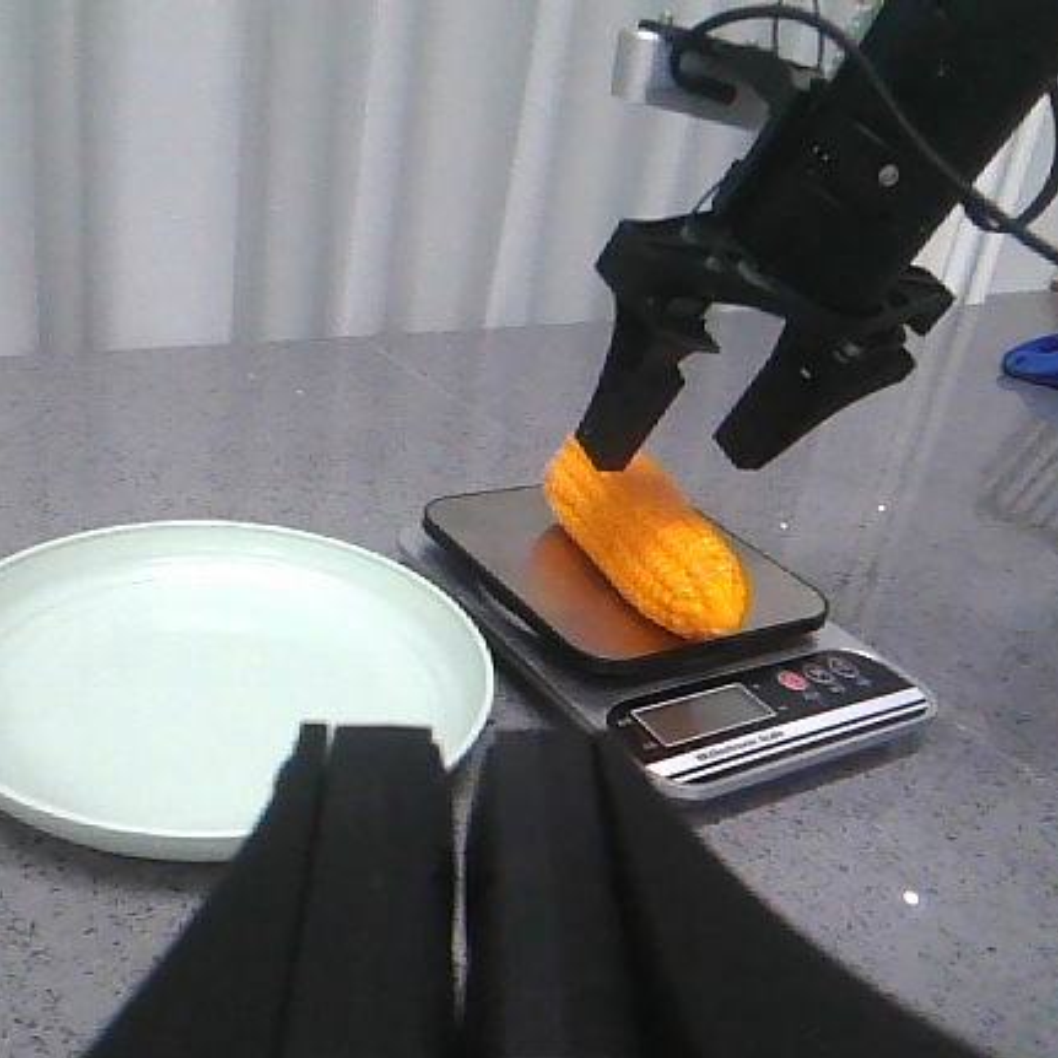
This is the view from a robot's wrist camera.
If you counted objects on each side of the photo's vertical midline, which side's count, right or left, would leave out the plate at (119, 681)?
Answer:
Right
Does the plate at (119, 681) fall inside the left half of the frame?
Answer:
Yes
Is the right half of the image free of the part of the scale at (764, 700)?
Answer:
No
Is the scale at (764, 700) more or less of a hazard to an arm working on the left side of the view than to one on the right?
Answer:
Less
